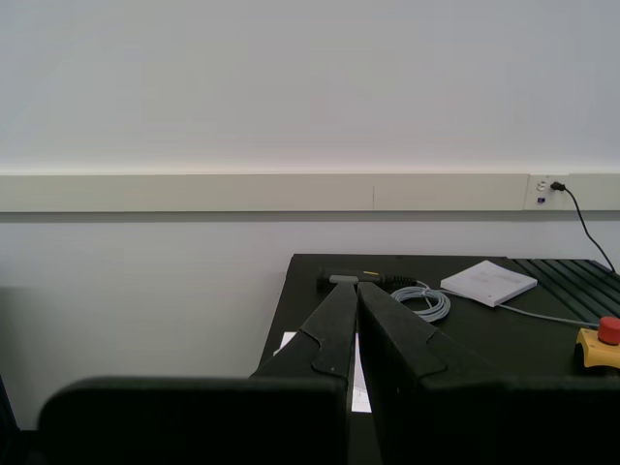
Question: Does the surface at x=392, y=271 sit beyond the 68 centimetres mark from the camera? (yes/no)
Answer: yes

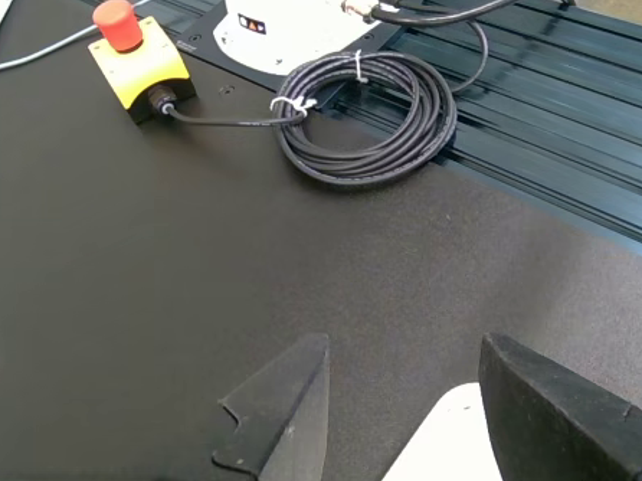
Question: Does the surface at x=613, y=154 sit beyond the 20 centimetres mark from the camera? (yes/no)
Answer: yes

